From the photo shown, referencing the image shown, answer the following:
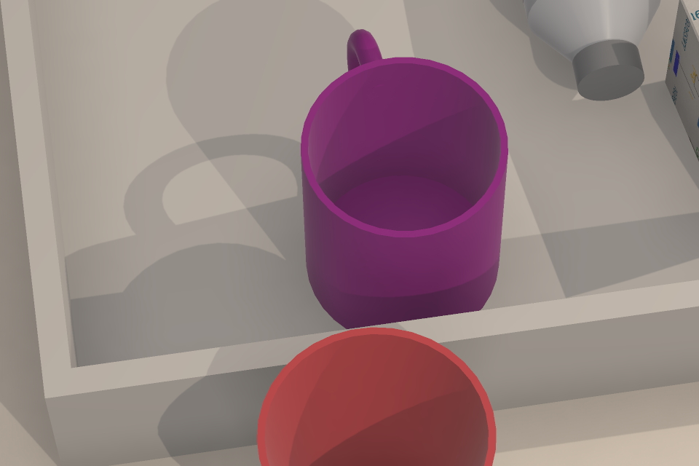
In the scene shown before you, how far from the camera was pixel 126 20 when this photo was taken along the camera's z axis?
1.31 m

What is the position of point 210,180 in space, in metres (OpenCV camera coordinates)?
(-0.062, -0.024, 1.269)

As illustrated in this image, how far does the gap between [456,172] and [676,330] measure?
131 mm

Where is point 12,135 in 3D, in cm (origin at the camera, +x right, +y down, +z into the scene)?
(-15.2, -4.4, 128.5)

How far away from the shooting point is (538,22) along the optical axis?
126.7 centimetres

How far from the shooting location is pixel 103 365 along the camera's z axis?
1.15 m

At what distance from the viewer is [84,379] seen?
1.15 m

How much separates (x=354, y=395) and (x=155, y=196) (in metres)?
0.17

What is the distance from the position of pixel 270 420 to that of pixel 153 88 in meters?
0.24

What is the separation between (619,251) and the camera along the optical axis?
4.104 ft

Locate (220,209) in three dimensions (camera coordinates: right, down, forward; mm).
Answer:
(-57, -10, 1263)

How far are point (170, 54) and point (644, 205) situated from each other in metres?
0.23

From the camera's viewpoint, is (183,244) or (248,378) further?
(183,244)

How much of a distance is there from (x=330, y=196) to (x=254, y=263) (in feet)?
0.15

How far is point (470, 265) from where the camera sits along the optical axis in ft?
3.89

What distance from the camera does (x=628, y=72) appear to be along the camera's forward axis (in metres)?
1.25

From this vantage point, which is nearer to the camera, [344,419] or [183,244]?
[344,419]

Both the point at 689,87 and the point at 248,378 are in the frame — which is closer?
the point at 248,378

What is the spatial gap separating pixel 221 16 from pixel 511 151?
15.0 centimetres

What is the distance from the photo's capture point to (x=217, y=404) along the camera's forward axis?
1.17 m

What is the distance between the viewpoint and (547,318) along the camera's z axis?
1.16 m
